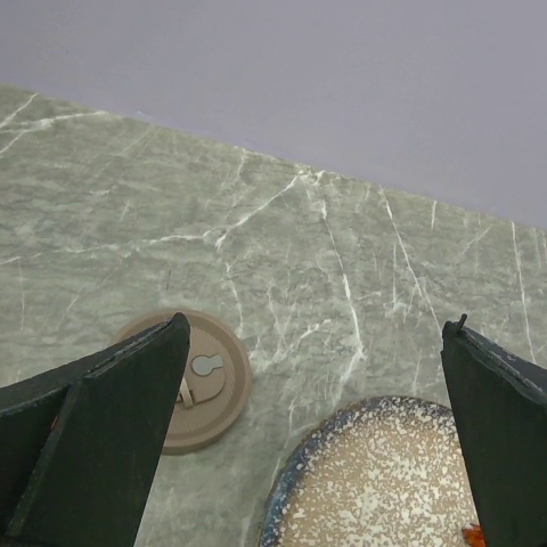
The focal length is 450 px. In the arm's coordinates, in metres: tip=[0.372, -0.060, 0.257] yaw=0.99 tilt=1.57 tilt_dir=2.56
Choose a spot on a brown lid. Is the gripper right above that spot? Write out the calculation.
Brown lid: pixel (196, 382)
Where the gripper would land: (191, 495)
Error right in the picture: about -0.016 m
Error up in the picture: about 0.077 m
Picture right, in the arm's axes = (cos(yaw), sin(yaw)) = (cos(0.99), sin(0.99)) = (0.549, 0.836)
Picture up, in the arm's axes = (-sin(yaw), cos(yaw)) = (-0.836, 0.549)
Move = error right * picture right + error up * picture up = -0.016 * (0.549, 0.836) + 0.077 * (-0.836, 0.549) = (-0.073, 0.029) m
New position = tip + move = (0.372, -0.060) + (-0.073, 0.029) = (0.299, -0.031) m
Length of the move = sqrt((-0.073)^2 + 0.029^2) = 0.079 m
Lined up (within 0.02 m)? 0.079 >= 0.02, so no
